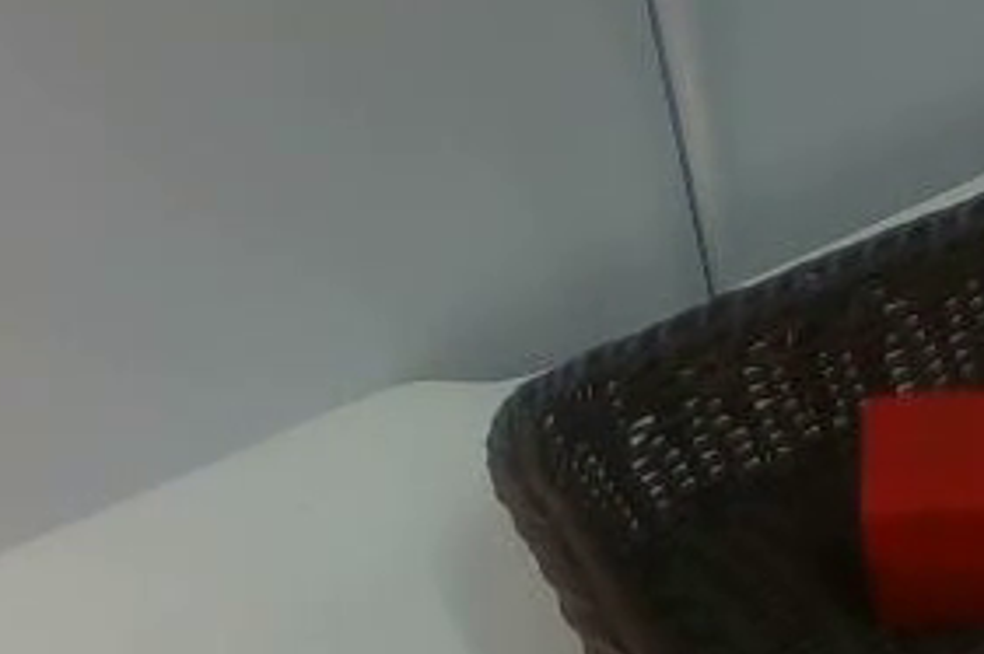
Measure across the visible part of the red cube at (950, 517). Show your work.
Actual size ≈ 7.1 cm
Edges: (945, 391), (955, 632)
Size in pixels = √((955 - 945)² + (632 - 391)²) = 241 px
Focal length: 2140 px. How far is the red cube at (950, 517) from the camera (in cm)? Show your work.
Depth = focal length · actual size / size in pixels = 2140 · 7.1 / 241 = 63.0 cm
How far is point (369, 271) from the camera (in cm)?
76.0
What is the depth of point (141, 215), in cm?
70.7
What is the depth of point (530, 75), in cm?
74.4
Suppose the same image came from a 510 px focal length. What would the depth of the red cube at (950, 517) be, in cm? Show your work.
Depth = focal length · actual size / size in pixels = 510 · 7.1 / 241 = 15.0 cm
